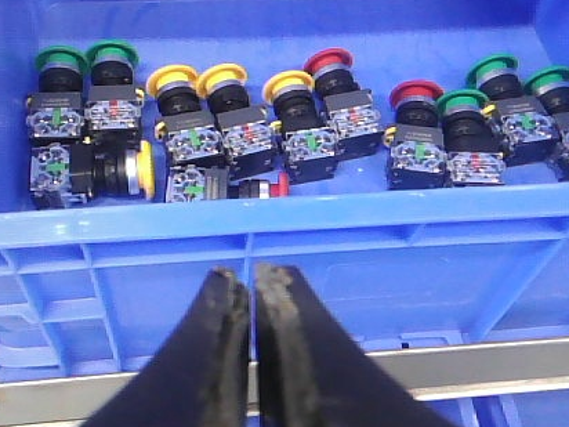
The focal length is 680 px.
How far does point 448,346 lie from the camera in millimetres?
394

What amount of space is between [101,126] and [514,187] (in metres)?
0.27

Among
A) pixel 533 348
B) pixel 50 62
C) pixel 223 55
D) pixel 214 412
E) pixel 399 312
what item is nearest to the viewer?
pixel 214 412

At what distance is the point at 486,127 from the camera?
1.534 ft

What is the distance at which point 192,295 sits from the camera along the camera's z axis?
12.54 inches

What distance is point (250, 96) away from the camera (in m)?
0.50

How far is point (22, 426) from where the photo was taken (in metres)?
0.35

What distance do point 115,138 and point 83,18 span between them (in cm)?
14.3

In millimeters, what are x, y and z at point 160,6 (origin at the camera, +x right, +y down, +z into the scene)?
(-101, -169, 538)

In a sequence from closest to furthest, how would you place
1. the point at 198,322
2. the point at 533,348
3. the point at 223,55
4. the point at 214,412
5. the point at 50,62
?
the point at 214,412, the point at 198,322, the point at 533,348, the point at 50,62, the point at 223,55

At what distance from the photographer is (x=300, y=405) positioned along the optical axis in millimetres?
75

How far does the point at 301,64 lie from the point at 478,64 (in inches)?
5.12

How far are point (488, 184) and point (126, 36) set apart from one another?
11.46 inches

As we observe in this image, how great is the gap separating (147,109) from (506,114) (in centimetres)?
25.0

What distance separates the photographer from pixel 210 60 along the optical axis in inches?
20.24

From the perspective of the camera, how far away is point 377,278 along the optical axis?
12.86 inches

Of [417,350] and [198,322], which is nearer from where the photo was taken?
[198,322]

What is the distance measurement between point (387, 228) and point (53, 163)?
231 mm

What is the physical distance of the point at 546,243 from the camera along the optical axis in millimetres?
308

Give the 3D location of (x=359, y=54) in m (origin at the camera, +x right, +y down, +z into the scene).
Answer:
(0.060, -0.126, 0.532)

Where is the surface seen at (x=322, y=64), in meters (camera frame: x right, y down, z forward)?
(0.028, -0.108, 0.486)

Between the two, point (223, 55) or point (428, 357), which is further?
point (223, 55)

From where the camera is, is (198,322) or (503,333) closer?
(198,322)
